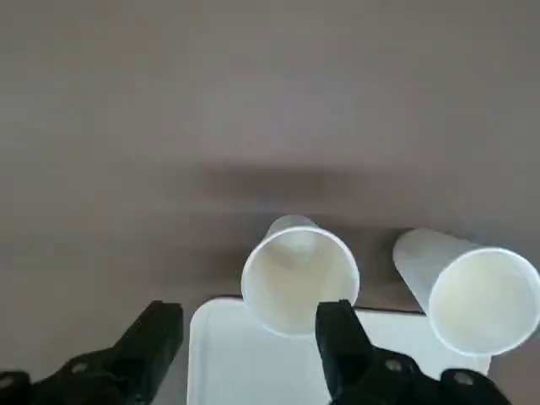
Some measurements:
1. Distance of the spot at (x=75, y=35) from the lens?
About 11.5 in.
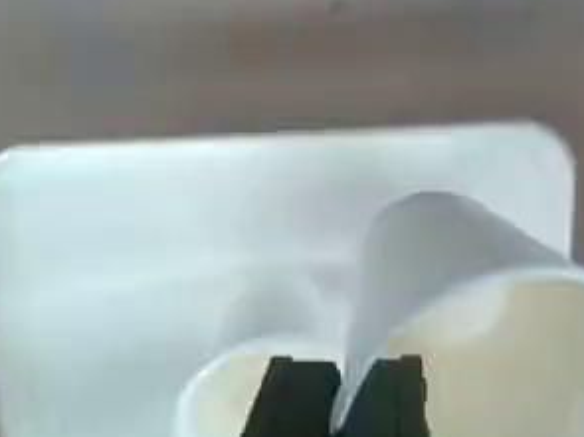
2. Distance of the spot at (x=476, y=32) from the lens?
About 14.6 in.
